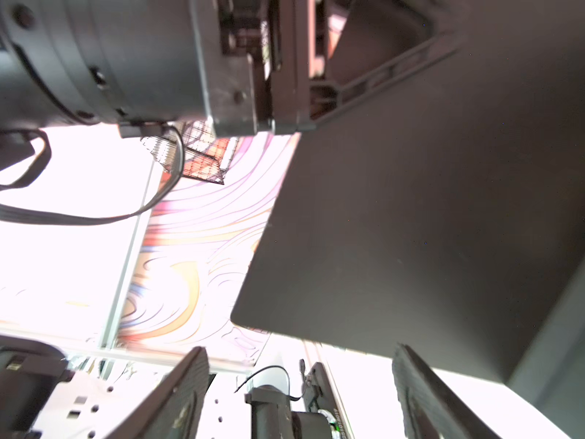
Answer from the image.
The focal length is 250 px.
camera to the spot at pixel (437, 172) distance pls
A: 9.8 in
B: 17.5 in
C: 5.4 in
C
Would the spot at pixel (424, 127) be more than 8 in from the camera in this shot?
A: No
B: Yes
A
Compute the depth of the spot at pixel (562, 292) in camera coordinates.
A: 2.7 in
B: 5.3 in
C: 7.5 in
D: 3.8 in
C
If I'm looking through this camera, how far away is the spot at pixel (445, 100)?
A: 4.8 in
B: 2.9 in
A
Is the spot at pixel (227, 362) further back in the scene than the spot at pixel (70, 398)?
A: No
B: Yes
B
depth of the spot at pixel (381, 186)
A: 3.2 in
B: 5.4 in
B
